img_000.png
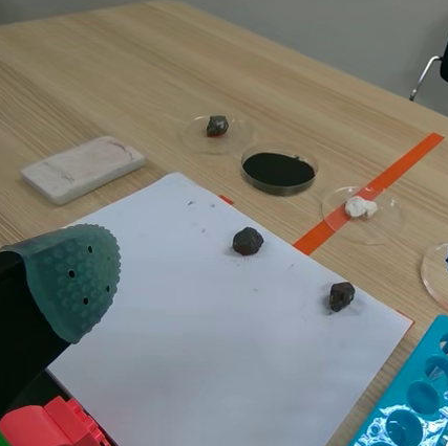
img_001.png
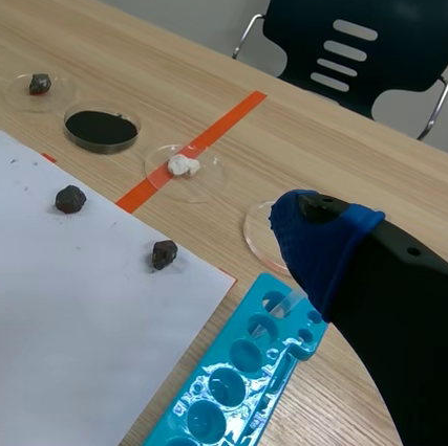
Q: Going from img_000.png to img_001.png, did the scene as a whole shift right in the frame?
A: no
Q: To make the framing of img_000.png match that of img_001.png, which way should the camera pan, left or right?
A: right
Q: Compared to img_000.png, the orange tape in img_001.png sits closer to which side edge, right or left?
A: left
